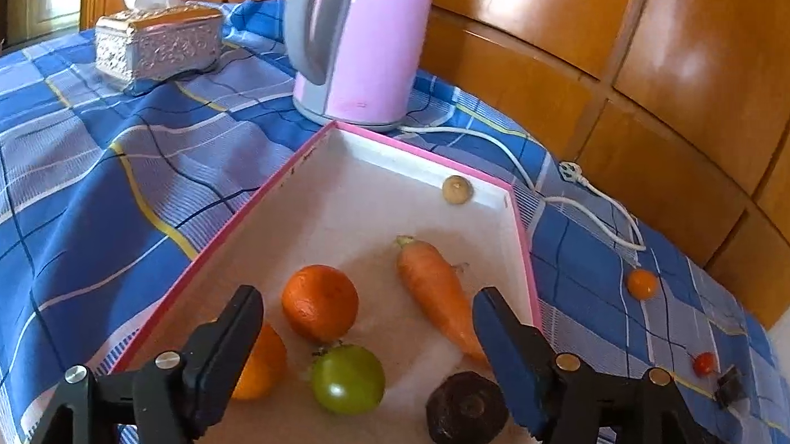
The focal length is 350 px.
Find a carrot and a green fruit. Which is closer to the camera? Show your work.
Carrot: at (430, 281), depth ~ 19.9 cm
Green fruit: at (346, 377), depth ~ 13.1 cm
Compare the depths: 13.1 < 19.9
Closer: green fruit
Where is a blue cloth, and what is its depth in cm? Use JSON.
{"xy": [95, 192], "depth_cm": 18.3}
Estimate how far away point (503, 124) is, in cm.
50.6
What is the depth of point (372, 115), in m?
0.381
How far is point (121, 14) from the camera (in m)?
0.329
